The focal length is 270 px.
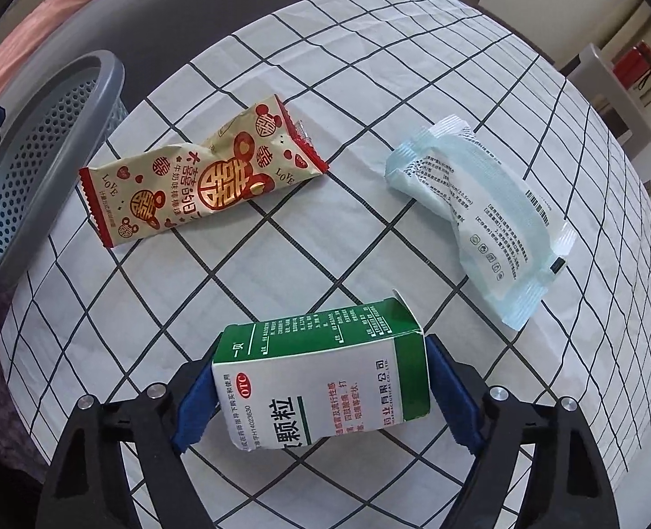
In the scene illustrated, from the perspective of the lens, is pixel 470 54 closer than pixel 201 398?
No

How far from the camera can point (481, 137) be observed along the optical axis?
14.9 cm

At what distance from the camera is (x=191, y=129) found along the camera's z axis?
0.443 ft

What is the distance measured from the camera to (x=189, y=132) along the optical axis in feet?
0.442

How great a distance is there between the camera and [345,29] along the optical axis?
158mm

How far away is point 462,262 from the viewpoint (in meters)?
0.109

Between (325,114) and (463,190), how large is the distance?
0.295ft

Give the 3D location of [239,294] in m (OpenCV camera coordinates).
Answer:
(-0.040, 0.014, 0.123)

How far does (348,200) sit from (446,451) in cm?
14.4

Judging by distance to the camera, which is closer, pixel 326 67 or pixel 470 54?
pixel 326 67

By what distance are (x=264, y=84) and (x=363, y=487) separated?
0.240 meters

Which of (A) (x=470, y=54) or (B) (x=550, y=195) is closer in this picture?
(B) (x=550, y=195)

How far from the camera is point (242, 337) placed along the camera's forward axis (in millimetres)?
106

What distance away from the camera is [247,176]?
4.69 inches

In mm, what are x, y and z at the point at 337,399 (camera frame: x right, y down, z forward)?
(4, 48, 89)

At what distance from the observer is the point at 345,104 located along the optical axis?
0.145 metres

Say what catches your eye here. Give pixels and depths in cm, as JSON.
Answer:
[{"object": "checked tablecloth", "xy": [372, 99], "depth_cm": 14.7}, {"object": "pale blue sachet", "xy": [475, 219], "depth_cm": 10.0}, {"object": "green-and-white medicine box", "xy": [323, 375], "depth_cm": 9.0}, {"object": "cream-and-red snack wrapper", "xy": [203, 174], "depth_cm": 12.1}]

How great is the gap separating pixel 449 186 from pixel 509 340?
8.9 centimetres
